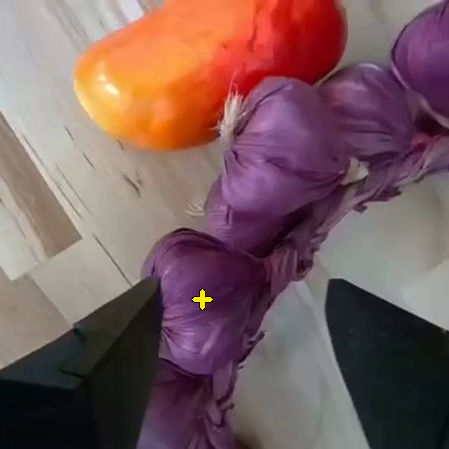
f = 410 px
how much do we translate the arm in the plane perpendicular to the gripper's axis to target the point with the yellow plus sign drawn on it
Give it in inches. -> 0.6 inches left, then 0.5 inches down
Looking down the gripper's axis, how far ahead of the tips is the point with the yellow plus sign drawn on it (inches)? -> Roughly 0.8 inches
